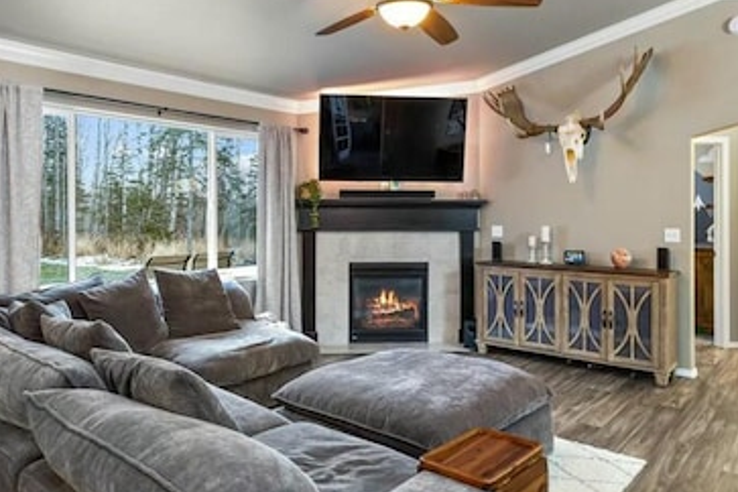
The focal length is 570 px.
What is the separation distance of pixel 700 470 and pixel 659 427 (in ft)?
1.96

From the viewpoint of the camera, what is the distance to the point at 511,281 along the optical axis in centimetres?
528

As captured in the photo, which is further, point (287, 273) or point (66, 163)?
point (287, 273)

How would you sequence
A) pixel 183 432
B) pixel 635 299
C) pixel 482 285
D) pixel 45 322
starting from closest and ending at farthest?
1. pixel 183 432
2. pixel 45 322
3. pixel 635 299
4. pixel 482 285

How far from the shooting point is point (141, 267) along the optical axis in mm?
4788

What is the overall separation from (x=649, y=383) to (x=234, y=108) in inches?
170

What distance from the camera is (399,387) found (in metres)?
2.81

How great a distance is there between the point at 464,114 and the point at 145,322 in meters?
3.50

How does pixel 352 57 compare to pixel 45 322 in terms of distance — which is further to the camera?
pixel 352 57

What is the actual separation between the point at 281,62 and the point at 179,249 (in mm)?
1875

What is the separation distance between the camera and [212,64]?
4.56 m

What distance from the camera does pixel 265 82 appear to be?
17.0 ft

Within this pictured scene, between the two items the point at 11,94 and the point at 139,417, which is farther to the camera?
the point at 11,94

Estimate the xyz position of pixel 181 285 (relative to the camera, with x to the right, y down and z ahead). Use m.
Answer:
(-1.33, 0.27, 4.05)

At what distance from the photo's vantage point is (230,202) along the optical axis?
5441 millimetres

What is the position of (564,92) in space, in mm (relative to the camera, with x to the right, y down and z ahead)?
(1829, -1451, 5267)

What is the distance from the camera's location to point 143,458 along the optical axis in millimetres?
1308

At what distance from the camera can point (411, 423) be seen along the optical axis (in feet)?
8.34

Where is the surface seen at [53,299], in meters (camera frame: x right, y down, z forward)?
(-1.88, 0.31, 3.41)

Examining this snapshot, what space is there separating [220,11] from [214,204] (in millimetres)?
2064

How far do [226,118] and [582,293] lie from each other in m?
3.52

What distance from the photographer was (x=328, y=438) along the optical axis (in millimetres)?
2189

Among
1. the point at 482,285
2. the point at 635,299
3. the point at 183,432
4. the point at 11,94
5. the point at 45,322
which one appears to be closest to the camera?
the point at 183,432
